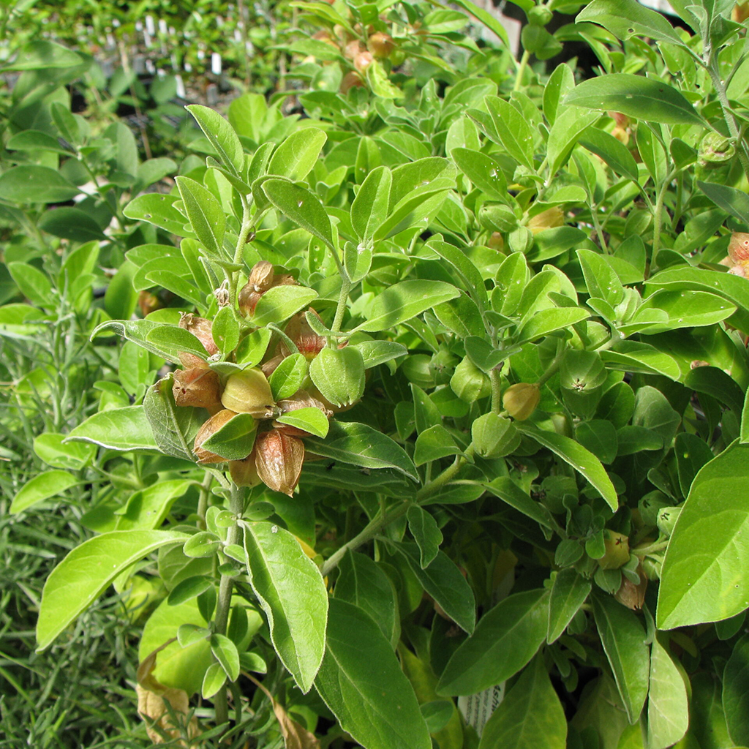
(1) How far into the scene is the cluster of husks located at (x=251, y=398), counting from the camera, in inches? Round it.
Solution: Approximately 11 in.
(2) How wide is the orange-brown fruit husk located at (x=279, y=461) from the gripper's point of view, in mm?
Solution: Best guess: 14 mm.
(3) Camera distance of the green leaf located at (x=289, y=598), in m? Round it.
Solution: Roughly 0.29 m.
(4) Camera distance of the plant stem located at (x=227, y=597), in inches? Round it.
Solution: Somewhere near 13 in.
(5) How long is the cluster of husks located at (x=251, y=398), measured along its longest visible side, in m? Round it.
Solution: It measures roughly 0.06 m.
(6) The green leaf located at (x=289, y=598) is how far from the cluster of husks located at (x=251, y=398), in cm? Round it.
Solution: Around 6 cm, point to point.
